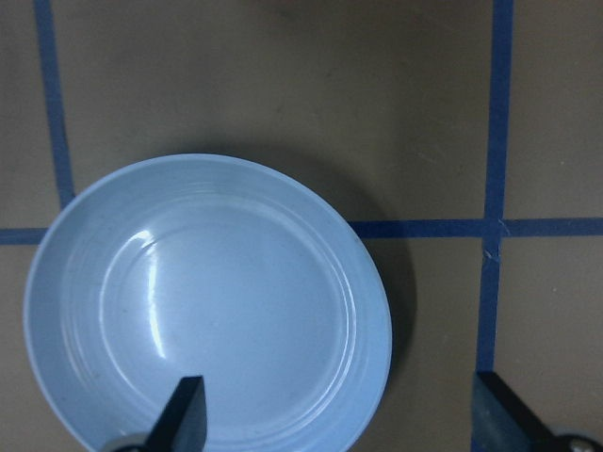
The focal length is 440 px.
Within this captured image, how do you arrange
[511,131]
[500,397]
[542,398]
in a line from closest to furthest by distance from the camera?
[500,397]
[511,131]
[542,398]

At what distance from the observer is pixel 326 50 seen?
213 millimetres

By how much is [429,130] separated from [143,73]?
0.480ft

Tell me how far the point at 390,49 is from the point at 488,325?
0.497 feet

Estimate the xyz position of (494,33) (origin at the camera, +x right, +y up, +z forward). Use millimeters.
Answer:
(90, 91, 206)

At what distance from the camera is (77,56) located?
223 millimetres

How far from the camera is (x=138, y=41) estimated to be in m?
0.219

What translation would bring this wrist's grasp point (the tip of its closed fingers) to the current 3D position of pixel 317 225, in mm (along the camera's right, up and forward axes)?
(-5, 58, 56)

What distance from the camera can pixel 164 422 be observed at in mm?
116

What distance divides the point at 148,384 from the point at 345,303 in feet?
0.412

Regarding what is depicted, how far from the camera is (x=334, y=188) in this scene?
0.226m

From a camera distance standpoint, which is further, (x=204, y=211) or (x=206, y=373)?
(x=206, y=373)

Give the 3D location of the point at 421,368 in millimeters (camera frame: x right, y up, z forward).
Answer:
(65, -79, 243)

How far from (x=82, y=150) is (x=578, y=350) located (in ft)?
0.937

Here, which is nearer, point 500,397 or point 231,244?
point 500,397

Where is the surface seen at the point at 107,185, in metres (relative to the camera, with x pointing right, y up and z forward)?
(-0.099, 0.020, 0.223)

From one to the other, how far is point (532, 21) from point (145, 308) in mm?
245

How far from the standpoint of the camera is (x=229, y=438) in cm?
25.6

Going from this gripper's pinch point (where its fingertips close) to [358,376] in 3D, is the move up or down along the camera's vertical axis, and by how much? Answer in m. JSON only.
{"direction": "down", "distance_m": 0.022}

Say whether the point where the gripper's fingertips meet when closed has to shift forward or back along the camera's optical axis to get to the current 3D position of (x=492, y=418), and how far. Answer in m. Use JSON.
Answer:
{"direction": "back", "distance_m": 0.030}

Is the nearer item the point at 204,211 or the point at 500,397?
the point at 500,397

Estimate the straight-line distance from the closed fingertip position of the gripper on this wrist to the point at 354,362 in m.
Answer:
0.077

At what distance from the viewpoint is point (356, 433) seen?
232 millimetres

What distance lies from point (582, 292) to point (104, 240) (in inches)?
10.00

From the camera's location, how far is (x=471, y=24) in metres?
0.206

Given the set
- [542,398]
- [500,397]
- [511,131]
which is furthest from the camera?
[542,398]

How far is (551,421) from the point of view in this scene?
0.242 metres
